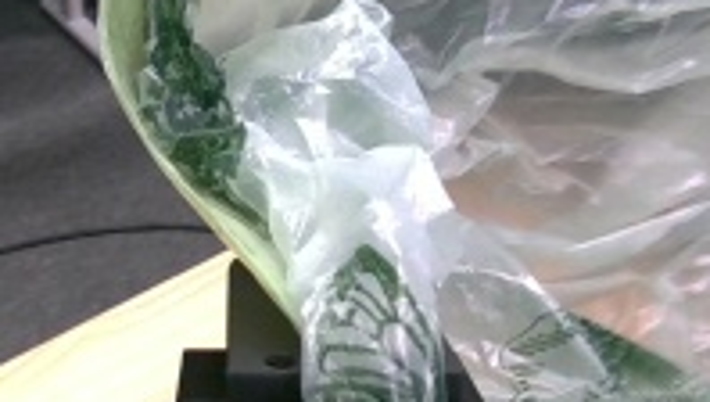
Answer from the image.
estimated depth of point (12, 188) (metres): 1.5
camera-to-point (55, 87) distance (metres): 1.8
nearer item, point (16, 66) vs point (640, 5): point (640, 5)
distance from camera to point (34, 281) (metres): 1.3
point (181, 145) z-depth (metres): 0.1
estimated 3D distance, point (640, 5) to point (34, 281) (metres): 1.3
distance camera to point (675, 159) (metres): 0.2
